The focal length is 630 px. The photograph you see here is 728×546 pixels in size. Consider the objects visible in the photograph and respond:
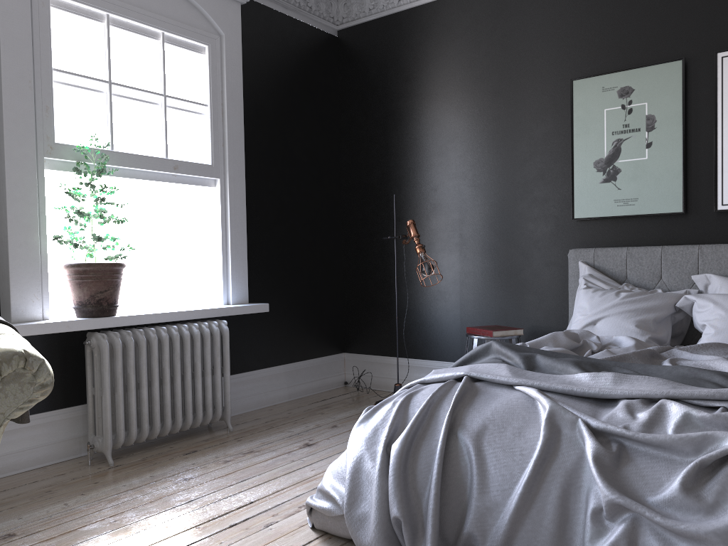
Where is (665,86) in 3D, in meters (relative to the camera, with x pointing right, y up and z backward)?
(2.12, 1.40, -4.43)

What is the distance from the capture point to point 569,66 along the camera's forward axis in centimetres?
488

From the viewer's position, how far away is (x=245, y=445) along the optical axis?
14.0 ft

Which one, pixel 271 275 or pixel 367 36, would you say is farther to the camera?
pixel 367 36

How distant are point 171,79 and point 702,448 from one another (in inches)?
162

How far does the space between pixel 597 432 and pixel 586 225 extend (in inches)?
115

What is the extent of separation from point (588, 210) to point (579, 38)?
4.34ft

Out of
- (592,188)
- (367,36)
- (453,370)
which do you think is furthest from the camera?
(367,36)

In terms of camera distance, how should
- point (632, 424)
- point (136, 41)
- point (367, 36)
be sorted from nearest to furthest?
1. point (632, 424)
2. point (136, 41)
3. point (367, 36)

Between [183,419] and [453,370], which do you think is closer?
[453,370]

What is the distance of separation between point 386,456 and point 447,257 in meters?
3.27

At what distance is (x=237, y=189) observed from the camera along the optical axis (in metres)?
5.02

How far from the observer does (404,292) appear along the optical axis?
5875 mm

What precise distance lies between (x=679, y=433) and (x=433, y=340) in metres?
3.61

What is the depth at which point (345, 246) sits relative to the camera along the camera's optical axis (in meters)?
6.27

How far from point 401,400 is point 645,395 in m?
0.98

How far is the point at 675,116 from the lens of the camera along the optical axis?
4398 mm

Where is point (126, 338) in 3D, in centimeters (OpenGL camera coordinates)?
(-151, -34, -400)

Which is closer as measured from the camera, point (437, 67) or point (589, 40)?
point (589, 40)

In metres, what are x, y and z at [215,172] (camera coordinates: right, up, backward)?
(-1.15, 0.88, -4.88)

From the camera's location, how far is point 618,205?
4650 millimetres

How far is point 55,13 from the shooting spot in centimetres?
390

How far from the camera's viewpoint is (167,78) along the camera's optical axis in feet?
14.9
